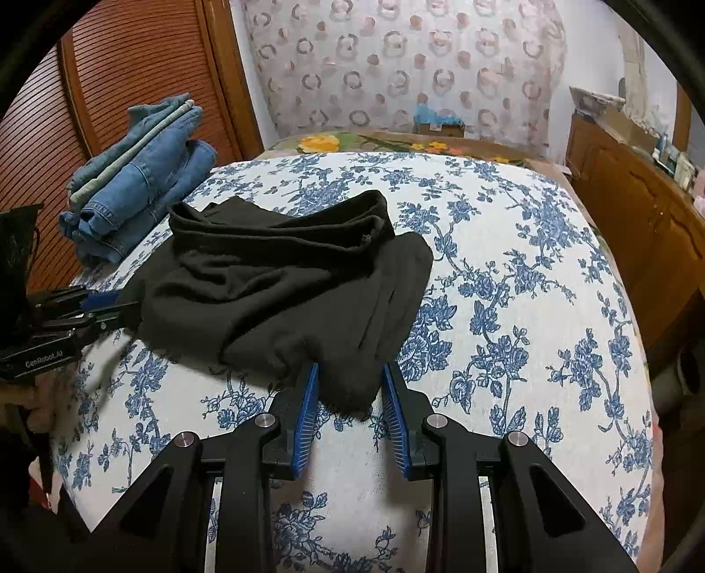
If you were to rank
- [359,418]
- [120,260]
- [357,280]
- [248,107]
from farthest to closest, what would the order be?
[248,107] > [120,260] > [357,280] > [359,418]

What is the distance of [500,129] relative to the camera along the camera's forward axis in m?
1.42

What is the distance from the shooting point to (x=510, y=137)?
1429mm

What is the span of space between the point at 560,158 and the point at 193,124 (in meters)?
2.21

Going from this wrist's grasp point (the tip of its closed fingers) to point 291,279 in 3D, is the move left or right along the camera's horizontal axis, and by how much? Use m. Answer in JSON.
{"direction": "left", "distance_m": 0.034}

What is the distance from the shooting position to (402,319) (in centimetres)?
15.1

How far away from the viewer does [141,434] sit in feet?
0.41

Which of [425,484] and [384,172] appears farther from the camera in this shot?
[384,172]

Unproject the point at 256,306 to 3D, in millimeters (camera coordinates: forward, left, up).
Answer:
(145, 51, -3)

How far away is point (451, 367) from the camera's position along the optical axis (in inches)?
5.38

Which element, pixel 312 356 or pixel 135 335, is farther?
pixel 135 335

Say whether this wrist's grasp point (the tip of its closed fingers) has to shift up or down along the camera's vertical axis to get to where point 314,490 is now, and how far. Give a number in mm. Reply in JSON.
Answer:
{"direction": "down", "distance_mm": 51}

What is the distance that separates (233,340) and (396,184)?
0.22 metres

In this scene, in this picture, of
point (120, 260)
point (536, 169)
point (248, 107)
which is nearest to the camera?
point (120, 260)

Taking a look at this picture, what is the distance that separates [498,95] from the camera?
124.3 centimetres

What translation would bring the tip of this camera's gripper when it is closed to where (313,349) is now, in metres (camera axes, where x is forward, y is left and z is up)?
(0.001, 0.018, 0.014)

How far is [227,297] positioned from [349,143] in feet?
3.90

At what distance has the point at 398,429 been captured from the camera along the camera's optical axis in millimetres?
83

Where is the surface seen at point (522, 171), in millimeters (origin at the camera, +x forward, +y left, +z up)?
(276, -225, 170)

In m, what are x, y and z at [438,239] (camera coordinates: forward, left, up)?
(0.202, -0.069, 0.049)

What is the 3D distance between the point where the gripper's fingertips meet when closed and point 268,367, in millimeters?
43

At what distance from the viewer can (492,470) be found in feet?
0.21

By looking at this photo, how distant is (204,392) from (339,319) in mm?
95

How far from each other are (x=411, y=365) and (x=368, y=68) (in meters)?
2.07

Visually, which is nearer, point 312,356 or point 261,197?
point 312,356

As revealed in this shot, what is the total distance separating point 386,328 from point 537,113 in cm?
209.7

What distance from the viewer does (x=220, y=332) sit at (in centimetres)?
13.8
